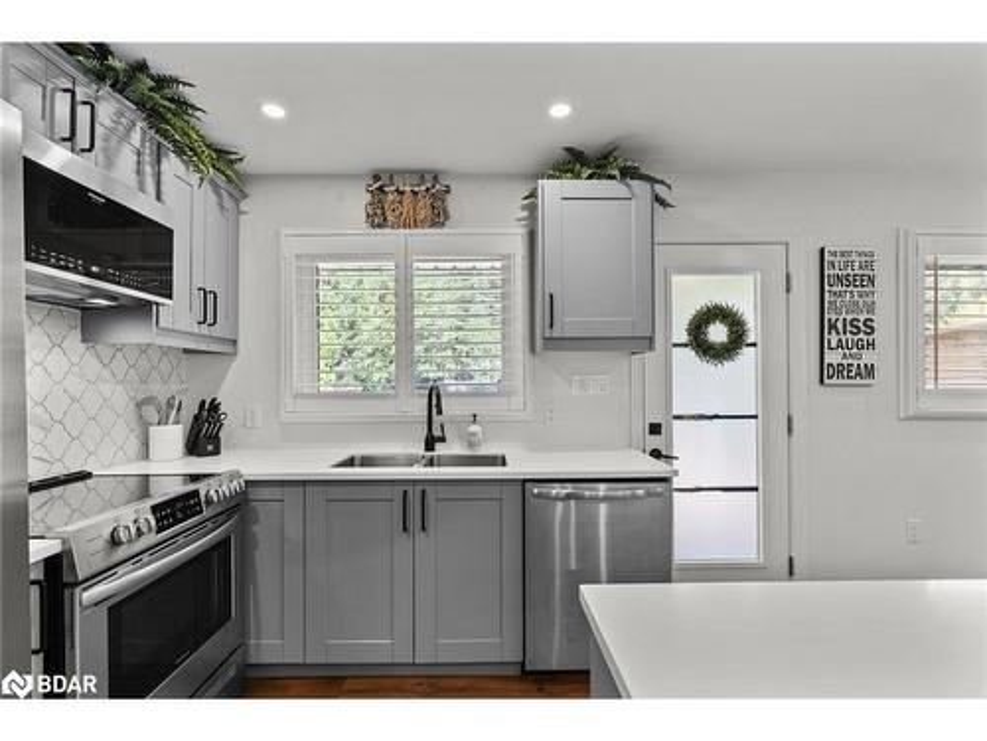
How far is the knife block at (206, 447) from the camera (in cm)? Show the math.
Endpoints: (194, 445), (221, 445)
Actual size ~ 12.7 cm
Apparent size = 221 - 194 = 27 px
Focal length ~ 600 px
Distance = focal length * actual size / apparent size = 600 * 12.7 / 27 = 282.2 cm
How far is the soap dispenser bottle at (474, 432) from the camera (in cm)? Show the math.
Endpoints: (474, 413), (474, 450)
Actual size ~ 18.4 cm
Apparent size = 450 - 413 = 37 px
Distance = focal length * actual size / apparent size = 600 * 18.4 / 37 = 298.4 cm
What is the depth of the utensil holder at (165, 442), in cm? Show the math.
Endpoints: (146, 442), (183, 442)
Actual size ~ 16.2 cm
Apparent size = 183 - 146 = 37 px
Distance = focal length * actual size / apparent size = 600 * 16.2 / 37 = 262.7 cm
